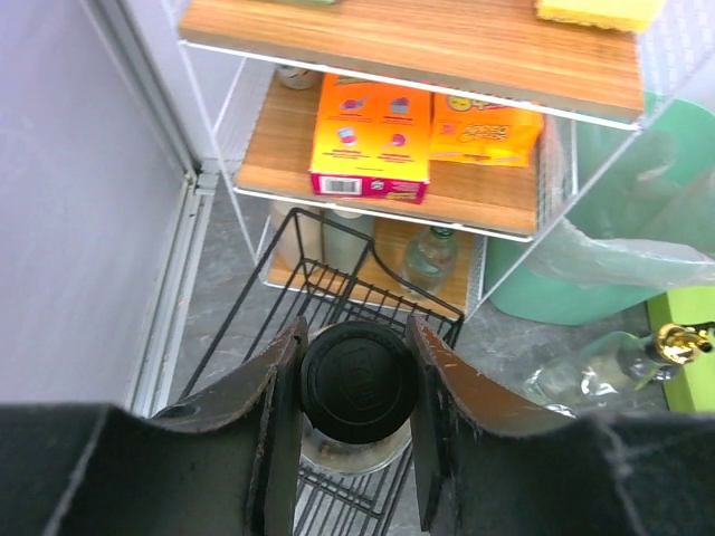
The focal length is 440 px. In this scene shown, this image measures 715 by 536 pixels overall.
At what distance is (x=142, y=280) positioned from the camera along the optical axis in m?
0.637

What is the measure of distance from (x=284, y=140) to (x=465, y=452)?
1.384ft

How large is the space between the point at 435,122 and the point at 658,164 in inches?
12.36

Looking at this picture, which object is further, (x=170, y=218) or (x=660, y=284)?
(x=170, y=218)

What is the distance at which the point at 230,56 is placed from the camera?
55.0cm

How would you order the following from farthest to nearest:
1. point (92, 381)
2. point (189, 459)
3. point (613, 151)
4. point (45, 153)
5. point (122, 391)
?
1. point (122, 391)
2. point (92, 381)
3. point (45, 153)
4. point (613, 151)
5. point (189, 459)

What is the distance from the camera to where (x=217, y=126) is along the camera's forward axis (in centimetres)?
36.2

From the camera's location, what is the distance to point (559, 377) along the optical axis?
56.9cm

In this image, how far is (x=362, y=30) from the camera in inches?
10.85

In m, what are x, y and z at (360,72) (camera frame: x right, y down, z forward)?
(-0.003, -0.123, 0.272)

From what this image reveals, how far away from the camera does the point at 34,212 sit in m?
0.415

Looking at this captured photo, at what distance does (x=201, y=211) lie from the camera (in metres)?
0.704

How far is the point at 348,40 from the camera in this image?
27.1 centimetres

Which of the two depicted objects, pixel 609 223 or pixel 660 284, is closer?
pixel 660 284

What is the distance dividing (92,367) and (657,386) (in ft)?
2.468

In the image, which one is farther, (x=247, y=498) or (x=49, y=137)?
(x=49, y=137)

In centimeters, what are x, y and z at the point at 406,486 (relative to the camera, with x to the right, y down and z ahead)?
(5.2, 27.3, 54.8)

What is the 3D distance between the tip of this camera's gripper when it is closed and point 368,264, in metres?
0.501

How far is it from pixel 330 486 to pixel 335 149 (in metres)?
0.405

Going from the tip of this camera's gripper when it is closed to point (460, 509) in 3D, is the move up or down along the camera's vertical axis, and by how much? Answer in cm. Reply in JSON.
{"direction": "down", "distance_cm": 2.0}

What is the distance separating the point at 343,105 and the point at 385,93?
4.3cm

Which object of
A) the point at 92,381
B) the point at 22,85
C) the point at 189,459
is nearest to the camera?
the point at 189,459

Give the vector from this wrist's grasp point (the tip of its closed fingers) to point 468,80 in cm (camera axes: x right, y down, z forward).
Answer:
(6.6, -13.5, 11.8)

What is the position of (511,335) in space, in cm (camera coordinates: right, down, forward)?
(21.3, 9.6, 63.4)

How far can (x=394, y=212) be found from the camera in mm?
421

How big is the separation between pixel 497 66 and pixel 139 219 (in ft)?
1.743

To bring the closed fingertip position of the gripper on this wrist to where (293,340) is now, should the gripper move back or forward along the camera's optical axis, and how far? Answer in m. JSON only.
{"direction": "back", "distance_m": 0.031}
